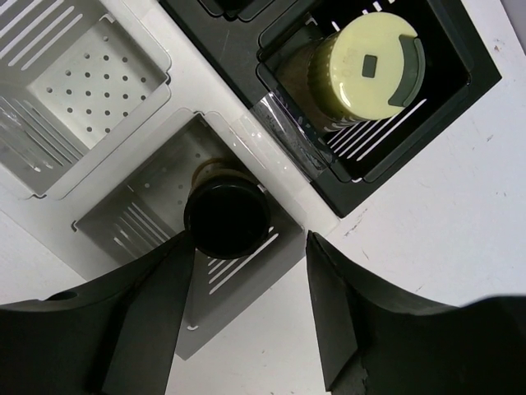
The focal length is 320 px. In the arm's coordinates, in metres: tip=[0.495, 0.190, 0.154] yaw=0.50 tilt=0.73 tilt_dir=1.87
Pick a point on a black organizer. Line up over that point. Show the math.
Black organizer: at (245, 37)
Where the gripper would land: (249, 238)
Error right in the image ≈ -0.003 m
Error up in the image ≈ 0.087 m
Image right, in the arm's axes = (cos(yaw), sin(yaw)) = (cos(0.50), sin(0.50)) = (0.878, 0.479)
Image up, in the arm's axes = (-sin(yaw), cos(yaw)) = (-0.479, 0.878)
Move = error right × image right + error up × image up = -0.003 × (0.878, 0.479) + 0.087 × (-0.479, 0.878) = (-0.044, 0.075) m
Goal = tip + move = (0.495, 0.190) + (-0.044, 0.075) = (0.451, 0.265) m
Length of the move = √((-0.044)² + 0.075²) = 0.087 m
Lined up before the move (within 0.02 m)? 0.087 ≥ 0.02, so no
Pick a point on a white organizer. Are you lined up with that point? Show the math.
White organizer: at (101, 209)
Where the gripper would land: (249, 238)
Error right in the image ≈ -0.070 m
Error up in the image ≈ 0.012 m
Image right, in the arm's axes = (cos(yaw), sin(yaw)) = (cos(0.50), sin(0.50)) = (0.878, 0.479)
Image up, in the arm's axes = (-sin(yaw), cos(yaw)) = (-0.479, 0.878)
Move = error right × image right + error up × image up = -0.070 × (0.878, 0.479) + 0.012 × (-0.479, 0.878) = (-0.067, -0.023) m
Goal = tip + move = (0.495, 0.190) + (-0.067, -0.023) = (0.428, 0.167) m
Length of the move = √((-0.067)² + (-0.023)²) = 0.071 m
Lined up (within 0.02 m)? 0.071 ≥ 0.02, so no
